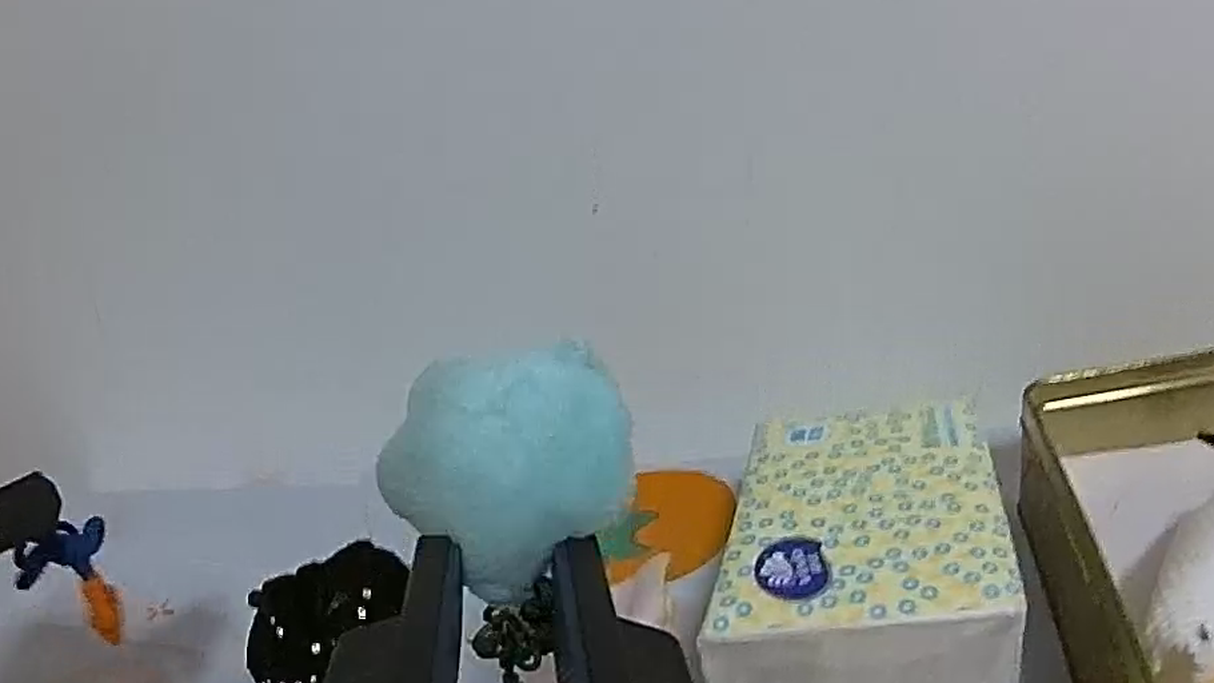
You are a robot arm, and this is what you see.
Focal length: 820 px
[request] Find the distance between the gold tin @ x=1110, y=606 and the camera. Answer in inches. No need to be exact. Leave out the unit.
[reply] 6
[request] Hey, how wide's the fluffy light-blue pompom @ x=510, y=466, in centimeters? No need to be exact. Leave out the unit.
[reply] 4
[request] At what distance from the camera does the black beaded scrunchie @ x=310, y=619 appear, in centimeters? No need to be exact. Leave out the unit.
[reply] 28
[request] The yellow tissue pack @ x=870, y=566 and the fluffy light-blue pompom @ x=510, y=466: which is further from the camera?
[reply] yellow tissue pack
